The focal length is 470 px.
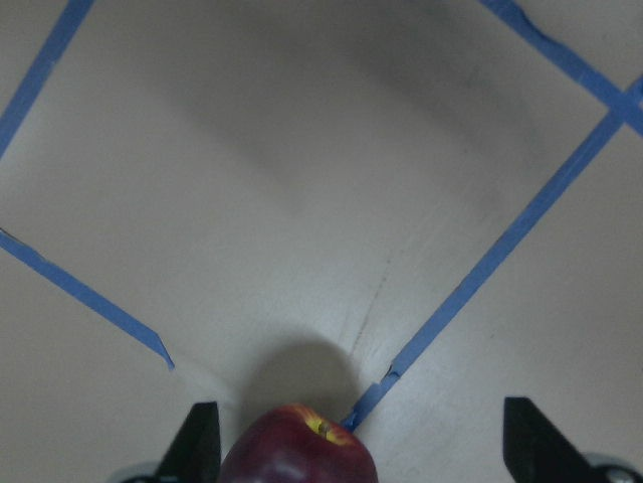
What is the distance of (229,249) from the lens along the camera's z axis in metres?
0.24

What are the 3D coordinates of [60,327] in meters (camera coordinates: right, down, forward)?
(-0.144, 0.047, 0.256)

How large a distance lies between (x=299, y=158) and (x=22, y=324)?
0.584 feet

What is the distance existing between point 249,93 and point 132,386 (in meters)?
0.17

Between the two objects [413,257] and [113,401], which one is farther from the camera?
[113,401]

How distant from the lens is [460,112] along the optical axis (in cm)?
22.7

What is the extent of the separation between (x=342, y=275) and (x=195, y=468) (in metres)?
0.14

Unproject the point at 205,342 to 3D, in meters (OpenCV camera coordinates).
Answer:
(-0.065, 0.055, 0.256)

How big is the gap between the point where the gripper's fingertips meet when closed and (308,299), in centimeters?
9.5

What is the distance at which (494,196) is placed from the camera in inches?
9.27

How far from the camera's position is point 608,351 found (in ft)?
0.83

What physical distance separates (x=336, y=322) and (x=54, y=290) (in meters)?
0.15

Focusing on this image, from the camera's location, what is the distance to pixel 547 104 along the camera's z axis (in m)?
0.23

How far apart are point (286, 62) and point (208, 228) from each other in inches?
3.59

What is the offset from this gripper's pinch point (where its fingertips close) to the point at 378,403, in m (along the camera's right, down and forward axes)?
(0.019, 0.033, 0.102)

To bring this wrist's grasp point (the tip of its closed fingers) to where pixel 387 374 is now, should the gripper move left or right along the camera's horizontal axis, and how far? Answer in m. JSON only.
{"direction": "right", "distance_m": 0.023}

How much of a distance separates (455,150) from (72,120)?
19.0 centimetres

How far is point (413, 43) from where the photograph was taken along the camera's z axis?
22.0 centimetres

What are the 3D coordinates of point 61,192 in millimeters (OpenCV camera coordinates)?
(-134, -25, 239)

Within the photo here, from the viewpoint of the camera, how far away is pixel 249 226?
24.1 cm

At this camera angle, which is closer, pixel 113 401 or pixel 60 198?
pixel 60 198

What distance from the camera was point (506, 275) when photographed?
0.24 metres

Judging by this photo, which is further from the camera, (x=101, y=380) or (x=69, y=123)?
(x=101, y=380)

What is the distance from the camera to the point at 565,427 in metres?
0.26

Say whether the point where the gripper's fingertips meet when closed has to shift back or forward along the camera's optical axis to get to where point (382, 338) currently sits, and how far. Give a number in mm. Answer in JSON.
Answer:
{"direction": "forward", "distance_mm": 93}
